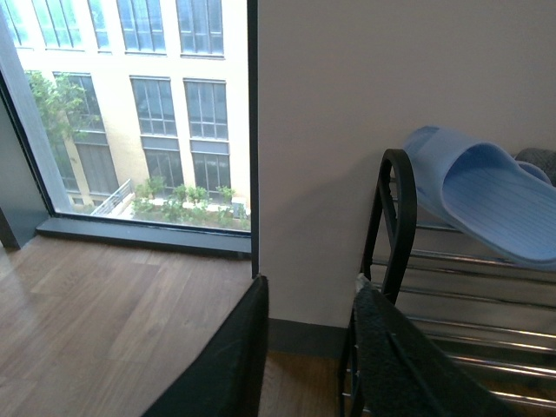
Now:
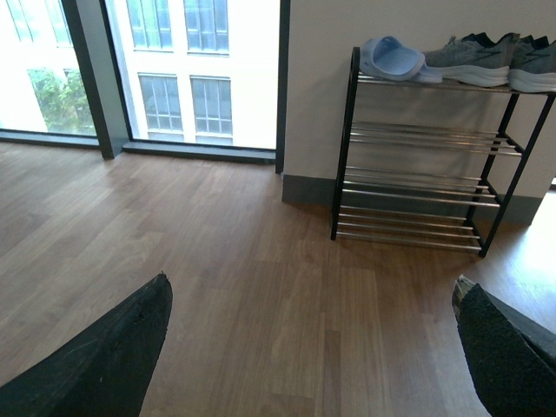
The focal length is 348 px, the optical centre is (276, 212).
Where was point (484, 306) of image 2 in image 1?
on the gripper
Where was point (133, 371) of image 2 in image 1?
on the gripper
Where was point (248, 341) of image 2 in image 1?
hidden
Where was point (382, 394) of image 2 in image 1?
hidden
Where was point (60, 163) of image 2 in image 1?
hidden
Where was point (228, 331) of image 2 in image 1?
hidden
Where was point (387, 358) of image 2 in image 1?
hidden
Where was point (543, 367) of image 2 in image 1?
on the gripper
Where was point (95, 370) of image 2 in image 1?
on the gripper
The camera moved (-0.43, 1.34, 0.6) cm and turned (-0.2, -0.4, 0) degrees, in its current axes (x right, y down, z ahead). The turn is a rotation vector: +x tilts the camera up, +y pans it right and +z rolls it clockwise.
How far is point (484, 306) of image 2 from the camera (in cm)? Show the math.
Same point in image 1: it moves with the camera, so can't triangulate
Estimated depth ~ 8.5 cm
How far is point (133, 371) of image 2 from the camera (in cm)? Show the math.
Same point in image 1: it moves with the camera, so can't triangulate
Estimated depth ~ 8.0 cm
